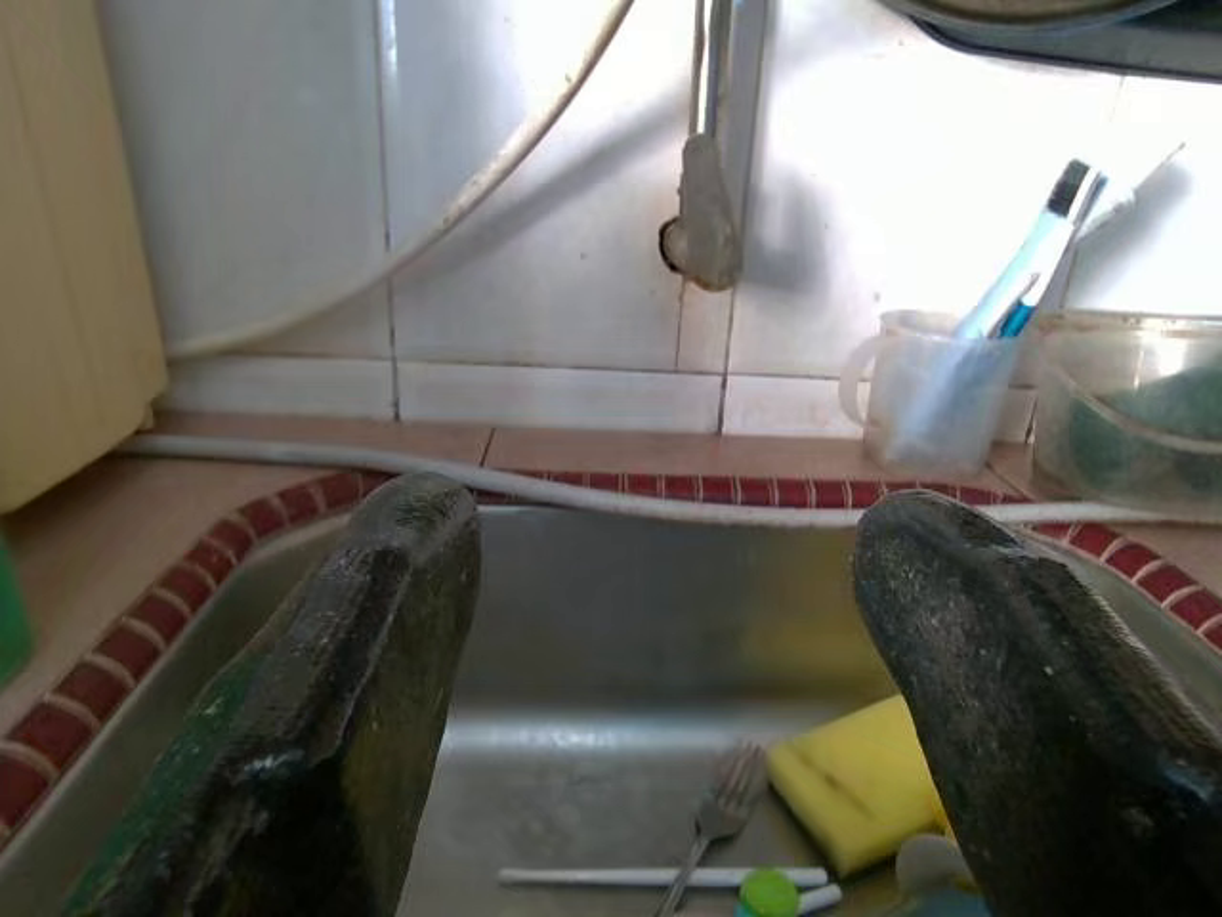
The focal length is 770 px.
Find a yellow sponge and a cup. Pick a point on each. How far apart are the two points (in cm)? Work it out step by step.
Yellow sponge: pixel (854, 782), depth ≈ 37.6 cm
Cup: pixel (940, 386), depth ≈ 38.7 cm
Offset across the image ≈ 20.2 cm
Depth offset = 38.7 − 37.6 = 1.1 cm
Straight-line distance = √(offset across the image² + depth offset²) = √(20.2² + 1.1²) = 20.2 cm
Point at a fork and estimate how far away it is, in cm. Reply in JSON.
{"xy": [728, 803], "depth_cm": 39.7}
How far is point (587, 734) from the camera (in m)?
0.419
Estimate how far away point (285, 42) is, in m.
0.374
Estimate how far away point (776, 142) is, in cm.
40.2
